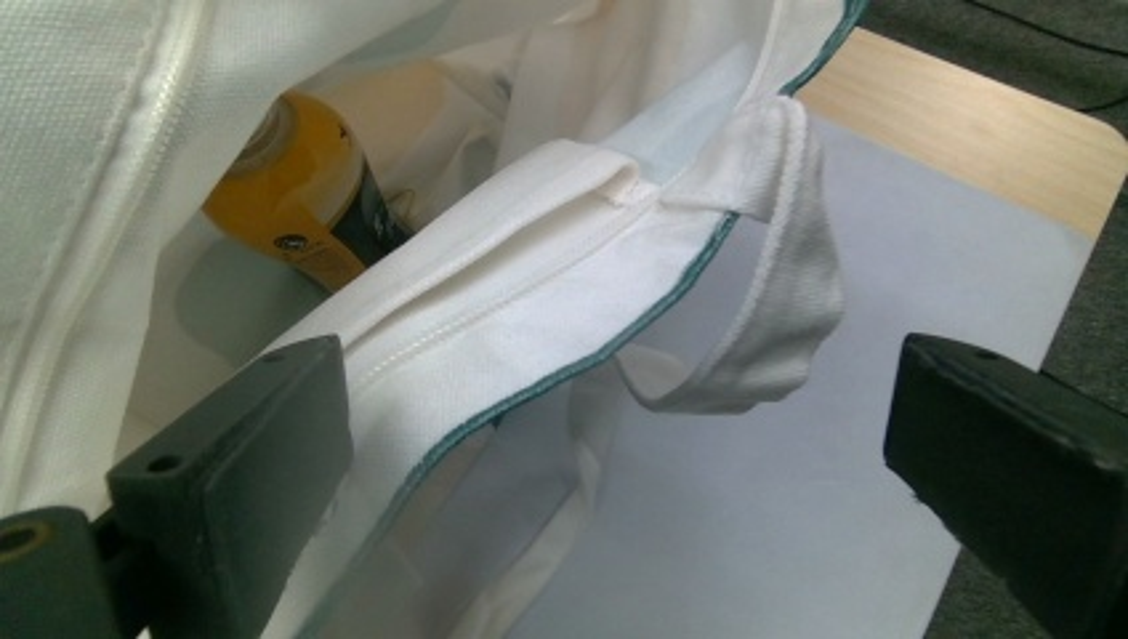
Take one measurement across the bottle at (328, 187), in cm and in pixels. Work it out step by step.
Actual size ≈ 4.9 cm
Edge pixels: (280, 257), (357, 146)
Apparent size = √((357 - 280)² + (257 - 146)²) = 135 px
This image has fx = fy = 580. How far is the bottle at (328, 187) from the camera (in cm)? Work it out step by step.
Depth = focal length × actual size / apparent size = 580 × 4.9 / 135 = 21.1 cm
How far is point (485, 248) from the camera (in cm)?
11.1
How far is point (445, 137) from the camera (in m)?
0.344
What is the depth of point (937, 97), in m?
0.354
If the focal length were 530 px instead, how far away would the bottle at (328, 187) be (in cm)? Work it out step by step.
Depth = focal length × actual size / apparent size = 530 × 4.9 / 135 = 19.2 cm
